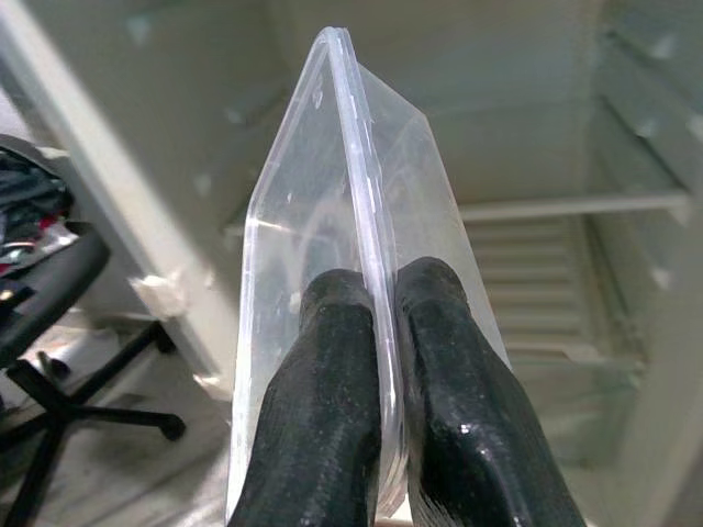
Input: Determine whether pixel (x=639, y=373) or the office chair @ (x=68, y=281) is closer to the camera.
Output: pixel (x=639, y=373)
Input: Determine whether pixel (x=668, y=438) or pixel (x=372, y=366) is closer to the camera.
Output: pixel (x=372, y=366)
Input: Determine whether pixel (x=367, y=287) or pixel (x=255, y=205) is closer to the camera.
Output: pixel (x=367, y=287)
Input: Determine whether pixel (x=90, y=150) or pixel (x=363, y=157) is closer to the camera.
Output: pixel (x=363, y=157)
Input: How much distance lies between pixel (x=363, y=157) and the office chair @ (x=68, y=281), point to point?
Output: 0.909 metres
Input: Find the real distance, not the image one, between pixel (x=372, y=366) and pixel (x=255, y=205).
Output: 0.175 metres
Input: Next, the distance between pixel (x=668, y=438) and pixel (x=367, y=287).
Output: 0.421 metres
